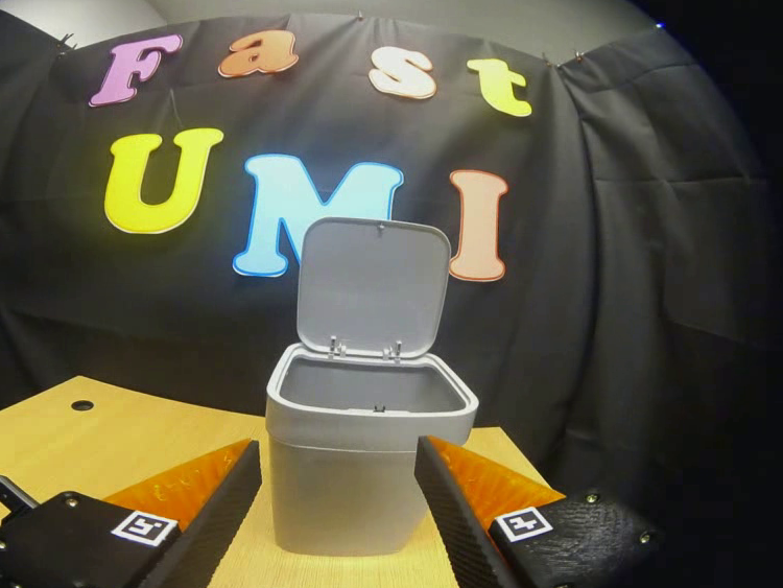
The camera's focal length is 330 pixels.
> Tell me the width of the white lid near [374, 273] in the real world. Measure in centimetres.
About 18.9 centimetres
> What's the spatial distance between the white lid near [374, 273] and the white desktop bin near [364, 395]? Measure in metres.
About 0.190 metres
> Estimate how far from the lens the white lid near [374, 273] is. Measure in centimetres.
About 40.9 centimetres
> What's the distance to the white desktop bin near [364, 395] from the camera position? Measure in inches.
About 17.4 inches
